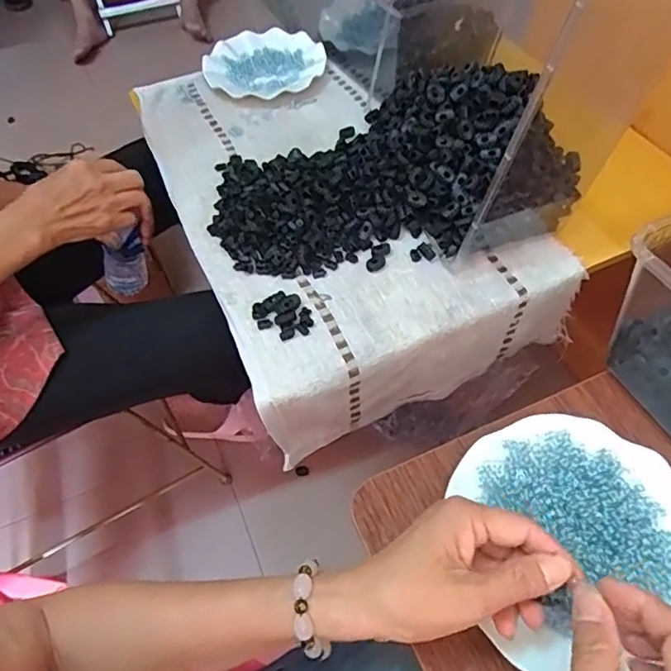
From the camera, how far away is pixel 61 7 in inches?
64.13

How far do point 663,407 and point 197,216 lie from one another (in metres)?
0.511

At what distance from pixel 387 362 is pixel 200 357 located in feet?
0.834

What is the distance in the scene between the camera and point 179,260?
1136 mm

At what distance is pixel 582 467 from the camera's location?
0.413m

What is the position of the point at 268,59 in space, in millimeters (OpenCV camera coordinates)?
(-98, -407, 804)

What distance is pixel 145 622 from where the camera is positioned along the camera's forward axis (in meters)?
0.335

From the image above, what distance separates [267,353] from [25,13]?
5.693 ft

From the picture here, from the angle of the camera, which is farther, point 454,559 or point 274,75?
point 274,75

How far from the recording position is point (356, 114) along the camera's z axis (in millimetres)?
727

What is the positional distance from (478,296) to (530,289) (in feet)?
0.189

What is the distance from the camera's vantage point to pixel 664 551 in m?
0.374

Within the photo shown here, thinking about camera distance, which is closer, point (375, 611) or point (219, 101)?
point (375, 611)

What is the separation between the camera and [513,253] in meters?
0.601

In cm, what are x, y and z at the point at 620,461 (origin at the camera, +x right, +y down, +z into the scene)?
(21.7, 9.6, 41.6)

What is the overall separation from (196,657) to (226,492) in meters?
0.631

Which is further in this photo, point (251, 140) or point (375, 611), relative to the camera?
point (251, 140)

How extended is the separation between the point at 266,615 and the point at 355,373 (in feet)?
0.852

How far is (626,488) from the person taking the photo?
1.304 feet

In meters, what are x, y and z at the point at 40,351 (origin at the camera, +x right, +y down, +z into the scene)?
(-0.329, 0.018, 0.606)

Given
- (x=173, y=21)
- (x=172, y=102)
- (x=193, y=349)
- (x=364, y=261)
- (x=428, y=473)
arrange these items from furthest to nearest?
1. (x=173, y=21)
2. (x=172, y=102)
3. (x=193, y=349)
4. (x=364, y=261)
5. (x=428, y=473)

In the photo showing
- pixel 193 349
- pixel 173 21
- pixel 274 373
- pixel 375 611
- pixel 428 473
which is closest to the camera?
pixel 375 611

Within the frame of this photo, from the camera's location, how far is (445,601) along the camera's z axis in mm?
288
